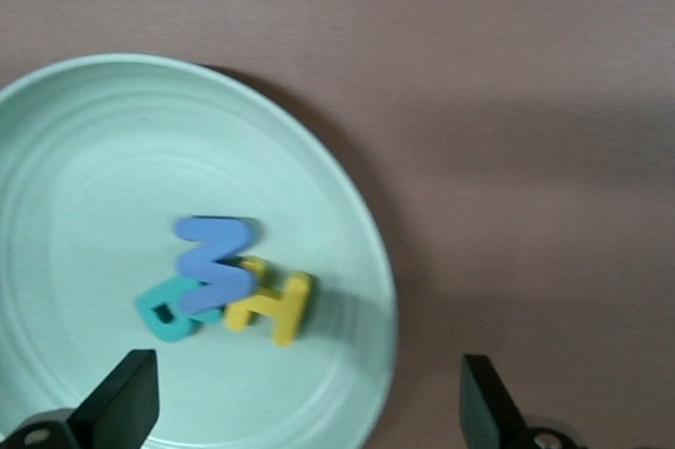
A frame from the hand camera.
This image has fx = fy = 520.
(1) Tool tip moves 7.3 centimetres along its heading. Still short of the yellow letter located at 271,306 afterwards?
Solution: no
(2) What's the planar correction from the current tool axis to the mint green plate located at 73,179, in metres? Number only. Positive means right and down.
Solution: (-0.106, -0.059)
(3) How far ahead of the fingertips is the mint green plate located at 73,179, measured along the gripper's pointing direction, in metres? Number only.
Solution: 0.062
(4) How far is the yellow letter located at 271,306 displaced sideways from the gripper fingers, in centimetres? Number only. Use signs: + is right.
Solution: -1.9
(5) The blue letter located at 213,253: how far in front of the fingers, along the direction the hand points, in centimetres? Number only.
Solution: 4.4
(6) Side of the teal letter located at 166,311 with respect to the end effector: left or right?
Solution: left
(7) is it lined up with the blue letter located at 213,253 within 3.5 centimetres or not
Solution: no
